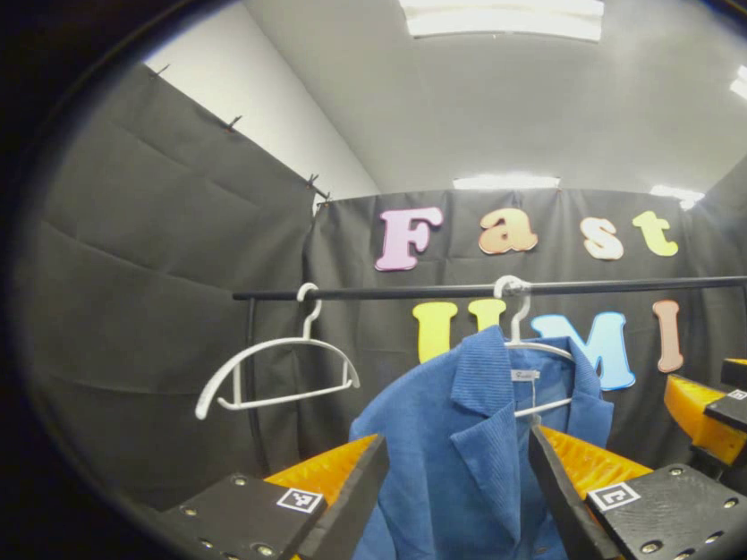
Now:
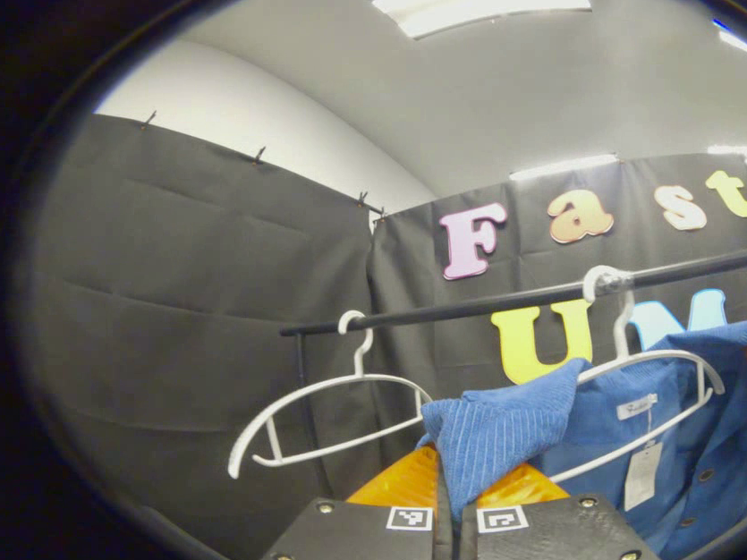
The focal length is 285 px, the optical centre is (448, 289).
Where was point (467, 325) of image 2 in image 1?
[390, 315]
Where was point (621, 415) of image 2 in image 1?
[512, 377]
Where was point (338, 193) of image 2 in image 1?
[292, 172]
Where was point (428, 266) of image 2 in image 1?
[361, 254]
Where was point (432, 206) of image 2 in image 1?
[376, 199]
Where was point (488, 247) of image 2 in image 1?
[420, 246]
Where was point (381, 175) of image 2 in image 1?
[335, 162]
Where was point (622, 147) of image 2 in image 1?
[569, 175]
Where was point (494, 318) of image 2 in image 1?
[416, 311]
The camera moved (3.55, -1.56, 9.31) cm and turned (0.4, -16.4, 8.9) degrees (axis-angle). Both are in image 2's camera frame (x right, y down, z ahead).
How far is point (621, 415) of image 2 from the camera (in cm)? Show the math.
Same point in image 1: (512, 377)
Lens distortion: too large to triangulate
Depth by eye ≈ 19.7 cm
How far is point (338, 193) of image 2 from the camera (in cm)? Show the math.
Same point in image 1: (292, 172)
Lens distortion: too large to triangulate
Depth by eye ≈ 125.7 cm
